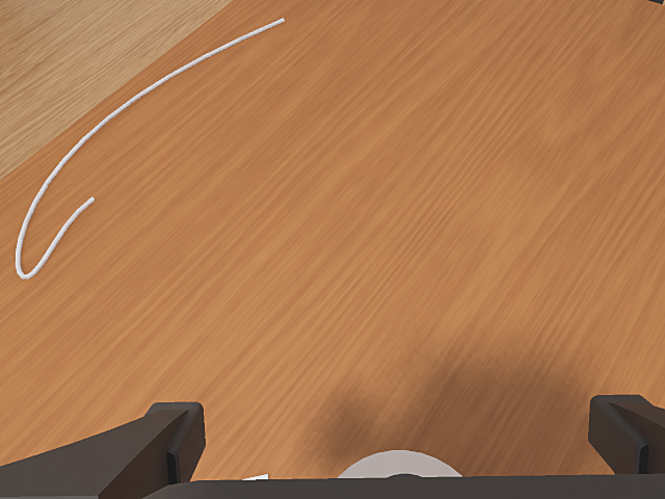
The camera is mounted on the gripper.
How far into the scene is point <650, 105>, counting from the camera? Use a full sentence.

Measured from the camera, point <650, 105> is 45.7cm away.

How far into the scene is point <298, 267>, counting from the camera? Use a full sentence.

Measured from the camera, point <298, 267> is 39.8cm away.

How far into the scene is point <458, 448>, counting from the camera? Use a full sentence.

Measured from the camera, point <458, 448> is 32.5cm away.

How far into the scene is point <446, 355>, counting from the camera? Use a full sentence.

Measured from the camera, point <446, 355> is 35.6cm away.

